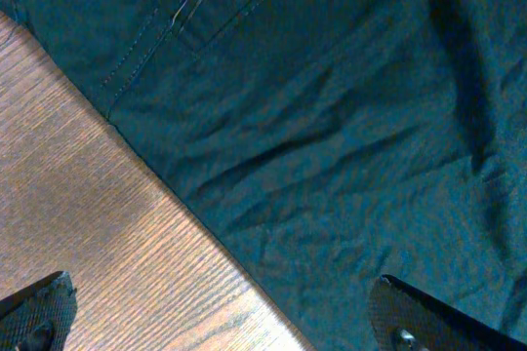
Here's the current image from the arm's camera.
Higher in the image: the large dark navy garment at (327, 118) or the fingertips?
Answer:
The large dark navy garment at (327, 118)
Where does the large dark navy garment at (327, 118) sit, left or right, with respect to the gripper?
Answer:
Right
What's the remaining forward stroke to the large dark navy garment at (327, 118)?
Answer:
Around 13.1 cm
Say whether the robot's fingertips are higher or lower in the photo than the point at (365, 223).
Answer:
Lower
